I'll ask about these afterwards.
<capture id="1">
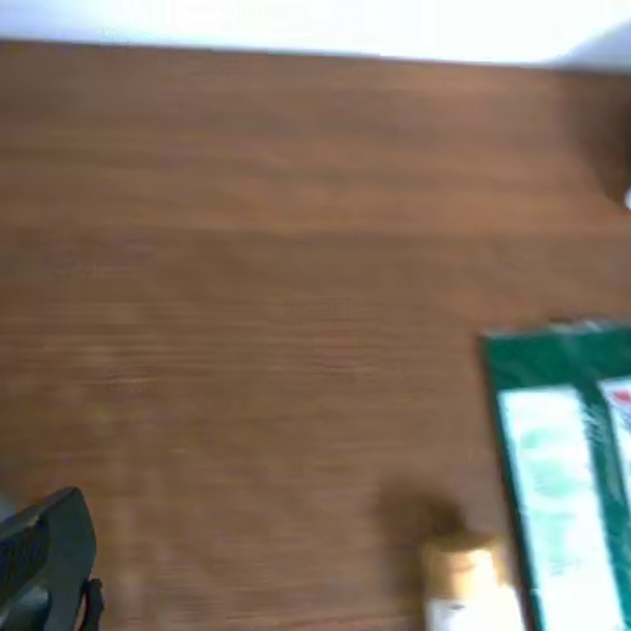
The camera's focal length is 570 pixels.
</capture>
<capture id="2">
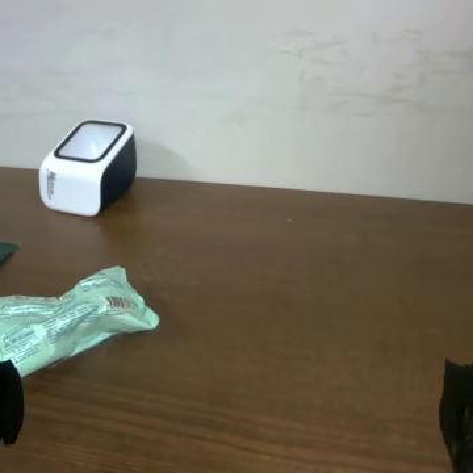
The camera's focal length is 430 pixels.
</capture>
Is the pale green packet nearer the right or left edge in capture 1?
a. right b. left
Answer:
a.
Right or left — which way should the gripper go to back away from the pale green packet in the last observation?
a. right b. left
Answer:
a.
